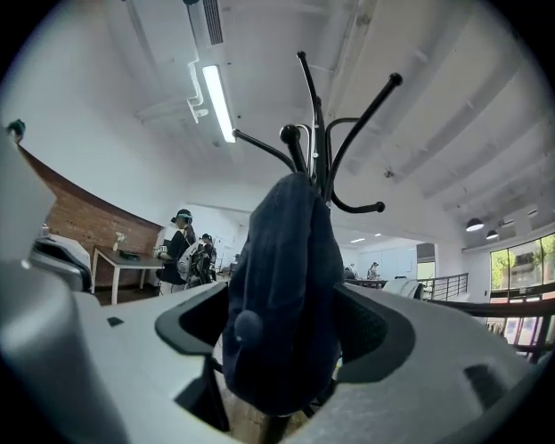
distance camera the spot at pixel x=348, y=197
In m, please. Digits only.
3.06
Please report the distance between the lens and the spot at pixel x=334, y=217. In m, please. Digits only.
3.18
Could you work out the distance between the spot at pixel x=167, y=154 and the spot at pixel x=368, y=166? In m, please. Digits only.
4.45
At what distance from the camera does the spot at pixel x=191, y=145 appear? In m, please. Digits only.
2.43
By what amount is the spot at pixel x=165, y=209 deeper than the spot at pixel x=311, y=165? In m, please. Digits only.
2.24
Does the spot at pixel x=368, y=166 sit beyond the 5 m mark from the camera? Write 1 for yes and 0 for no.
0
How far does the camera sit from the spot at pixel x=167, y=154? In m, please. Digits only.
2.21
